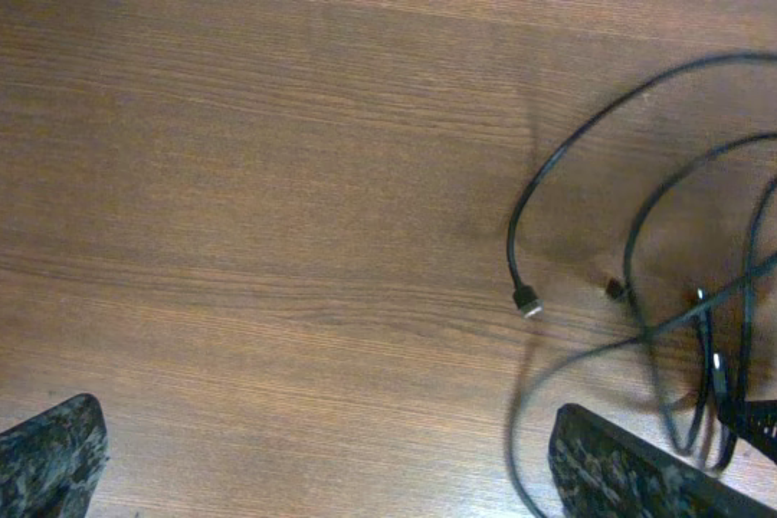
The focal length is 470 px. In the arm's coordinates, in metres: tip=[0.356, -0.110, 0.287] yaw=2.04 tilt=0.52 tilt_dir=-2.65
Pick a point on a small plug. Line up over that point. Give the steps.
Small plug: at (527, 300)
Going straight down, the gripper lands at: (341, 324)
Error right in the image ≈ 0.154 m
Error up in the image ≈ 0.021 m
Image right, in the arm's axes = (cos(yaw), sin(yaw)) = (cos(2.04), sin(2.04)) = (-0.452, 0.892)
Image up, in the arm's axes = (-sin(yaw), cos(yaw)) = (-0.892, -0.452)
Move = error right × image right + error up × image up = 0.154 × (-0.452, 0.892) + 0.021 × (-0.892, -0.452) = (-0.088, 0.128) m
Target = tip + move = (0.356, -0.110) + (-0.088, 0.128) = (0.268, 0.018) m
Length of the move = √((-0.088)² + 0.128²) = 0.155 m
Already lined up (within 0.02 m)? 0.155 ≥ 0.02, so no
